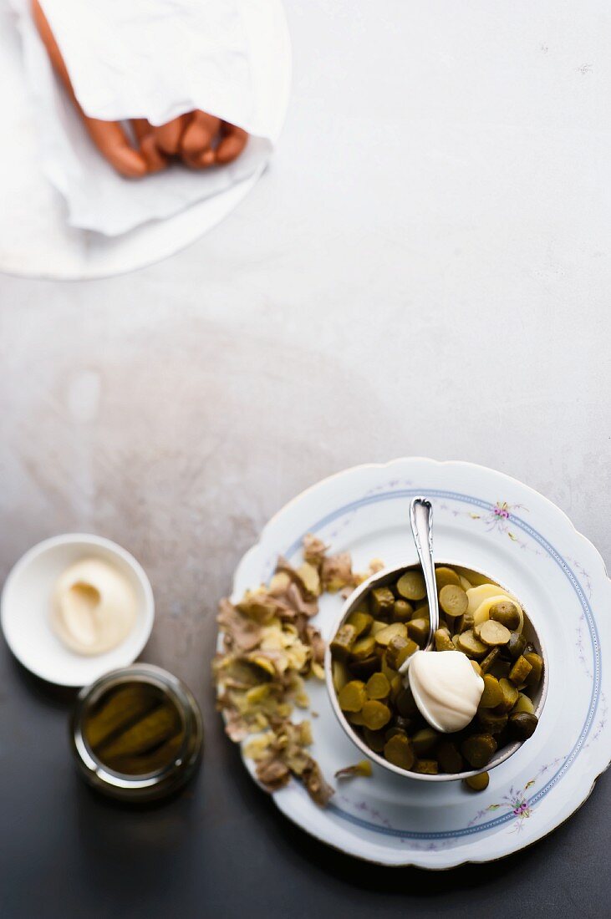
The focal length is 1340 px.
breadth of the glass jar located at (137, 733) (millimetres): 85
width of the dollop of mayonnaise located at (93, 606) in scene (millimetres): 56
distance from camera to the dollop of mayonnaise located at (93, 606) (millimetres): 904
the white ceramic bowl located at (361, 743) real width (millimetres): 138
